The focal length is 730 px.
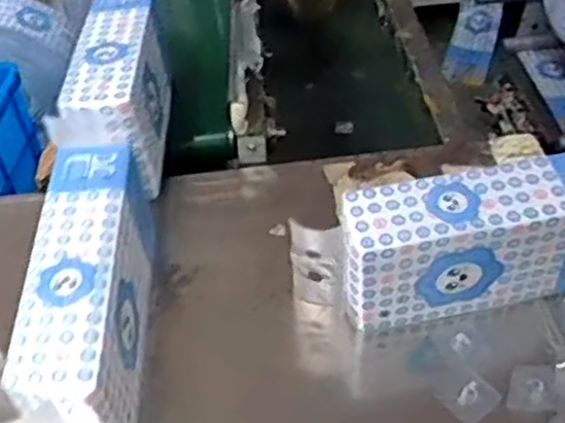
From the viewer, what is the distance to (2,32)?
7.748ft

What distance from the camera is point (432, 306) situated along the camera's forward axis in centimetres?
88.4

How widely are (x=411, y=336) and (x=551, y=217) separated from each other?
239 millimetres

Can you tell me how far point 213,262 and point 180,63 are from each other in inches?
39.49

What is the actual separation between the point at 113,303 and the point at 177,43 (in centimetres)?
126.8

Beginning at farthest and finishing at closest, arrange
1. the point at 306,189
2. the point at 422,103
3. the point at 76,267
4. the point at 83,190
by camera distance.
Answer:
the point at 422,103
the point at 306,189
the point at 83,190
the point at 76,267

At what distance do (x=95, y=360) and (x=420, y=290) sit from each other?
380mm

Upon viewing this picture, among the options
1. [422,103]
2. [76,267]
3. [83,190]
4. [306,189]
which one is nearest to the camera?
[76,267]

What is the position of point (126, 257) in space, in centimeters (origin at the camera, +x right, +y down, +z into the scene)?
(-18.3, 5.4, 85.7)

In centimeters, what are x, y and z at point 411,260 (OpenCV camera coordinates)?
(14.4, 5.5, 81.0)

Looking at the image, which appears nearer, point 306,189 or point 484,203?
point 484,203

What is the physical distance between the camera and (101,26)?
109.0 centimetres

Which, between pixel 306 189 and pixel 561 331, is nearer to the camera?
pixel 561 331

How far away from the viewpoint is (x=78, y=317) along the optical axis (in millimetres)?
725

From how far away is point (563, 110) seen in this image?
2.499 m

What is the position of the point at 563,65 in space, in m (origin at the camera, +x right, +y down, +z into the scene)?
(1.070, -0.557, 2.727)

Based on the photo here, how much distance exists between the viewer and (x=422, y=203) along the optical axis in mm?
823

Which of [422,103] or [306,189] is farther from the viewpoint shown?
[422,103]

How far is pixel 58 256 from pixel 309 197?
421mm

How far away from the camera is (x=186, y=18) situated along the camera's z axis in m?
1.906

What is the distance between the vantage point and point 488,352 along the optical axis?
876 millimetres

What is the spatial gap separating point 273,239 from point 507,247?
13.57 inches

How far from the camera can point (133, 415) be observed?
0.811 meters
